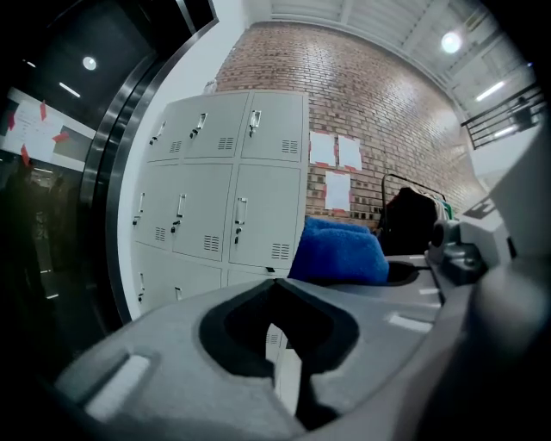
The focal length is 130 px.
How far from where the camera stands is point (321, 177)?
945mm

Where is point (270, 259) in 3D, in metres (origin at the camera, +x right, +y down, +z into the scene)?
(-0.019, 0.166, 0.509)

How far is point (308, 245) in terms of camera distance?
0.098m

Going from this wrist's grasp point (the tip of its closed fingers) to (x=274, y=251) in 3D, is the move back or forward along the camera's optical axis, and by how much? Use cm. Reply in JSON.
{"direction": "forward", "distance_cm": 40.0}

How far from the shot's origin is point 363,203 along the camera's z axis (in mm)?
938

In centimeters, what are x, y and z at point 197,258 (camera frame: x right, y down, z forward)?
(-34.2, 17.8, 50.8)

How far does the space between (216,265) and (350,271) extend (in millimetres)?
545

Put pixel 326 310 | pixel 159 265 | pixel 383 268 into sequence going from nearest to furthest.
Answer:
1. pixel 326 310
2. pixel 383 268
3. pixel 159 265

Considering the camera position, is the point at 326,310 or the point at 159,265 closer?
the point at 326,310

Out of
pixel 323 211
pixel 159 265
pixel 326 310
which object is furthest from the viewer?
pixel 323 211

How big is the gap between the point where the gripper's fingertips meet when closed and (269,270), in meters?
0.424

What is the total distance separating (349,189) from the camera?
942mm

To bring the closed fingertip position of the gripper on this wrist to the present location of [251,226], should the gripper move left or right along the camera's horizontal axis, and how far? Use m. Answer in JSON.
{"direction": "left", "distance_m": 0.103}

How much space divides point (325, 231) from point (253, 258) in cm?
45.9

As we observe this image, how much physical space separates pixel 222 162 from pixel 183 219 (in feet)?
1.018

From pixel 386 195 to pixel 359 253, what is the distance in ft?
4.163

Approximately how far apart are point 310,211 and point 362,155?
2.356ft

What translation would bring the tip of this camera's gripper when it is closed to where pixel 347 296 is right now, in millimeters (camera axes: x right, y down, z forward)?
(39, -3, -39)

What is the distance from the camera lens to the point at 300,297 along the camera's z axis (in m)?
0.075

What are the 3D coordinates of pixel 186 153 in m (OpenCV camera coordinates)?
(-0.440, -0.321, 0.529)

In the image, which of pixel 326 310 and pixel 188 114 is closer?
pixel 326 310

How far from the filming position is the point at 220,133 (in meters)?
0.532

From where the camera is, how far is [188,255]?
509 millimetres

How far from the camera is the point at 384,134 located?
95.9cm

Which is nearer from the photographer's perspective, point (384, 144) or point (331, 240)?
point (331, 240)

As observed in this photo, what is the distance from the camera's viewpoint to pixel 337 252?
9.1 centimetres

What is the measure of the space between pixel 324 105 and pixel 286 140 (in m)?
0.962
